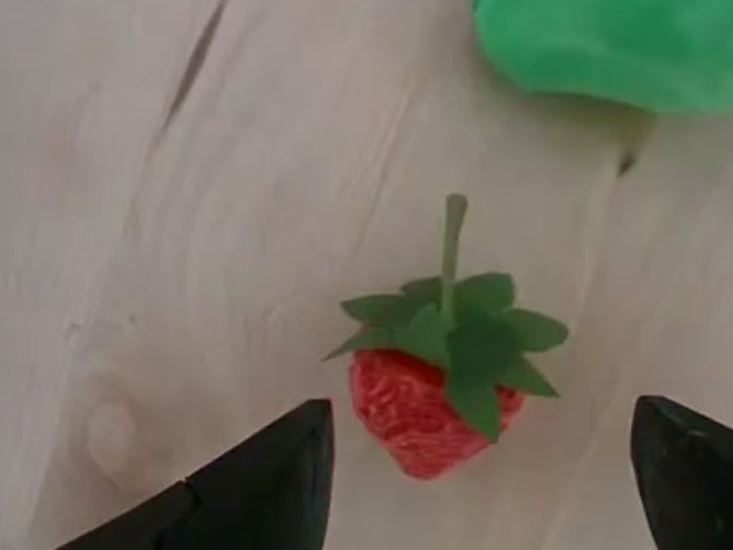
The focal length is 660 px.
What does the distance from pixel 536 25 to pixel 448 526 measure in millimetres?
95

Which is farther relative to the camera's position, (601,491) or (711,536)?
(601,491)

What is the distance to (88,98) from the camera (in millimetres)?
133

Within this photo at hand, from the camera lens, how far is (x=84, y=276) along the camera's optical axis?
0.441ft

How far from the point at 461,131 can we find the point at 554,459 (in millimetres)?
68

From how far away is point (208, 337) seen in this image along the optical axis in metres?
0.133

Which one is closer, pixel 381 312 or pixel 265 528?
pixel 265 528

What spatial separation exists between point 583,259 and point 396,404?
0.050 m

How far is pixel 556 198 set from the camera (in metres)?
0.128

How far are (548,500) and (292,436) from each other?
0.224ft

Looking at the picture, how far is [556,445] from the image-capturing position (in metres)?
0.129

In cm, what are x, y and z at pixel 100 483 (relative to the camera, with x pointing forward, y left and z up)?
(13.5, 5.4, -4.3)

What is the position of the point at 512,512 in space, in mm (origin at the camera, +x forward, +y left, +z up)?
(130, -30, -48)

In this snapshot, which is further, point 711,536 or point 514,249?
point 514,249

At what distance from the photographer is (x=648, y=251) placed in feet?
0.417

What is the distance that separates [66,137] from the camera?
0.134m

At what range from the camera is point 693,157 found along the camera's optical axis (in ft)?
0.414

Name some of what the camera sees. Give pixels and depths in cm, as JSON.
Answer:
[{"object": "little red strawberry", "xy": [438, 381], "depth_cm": 10.7}]
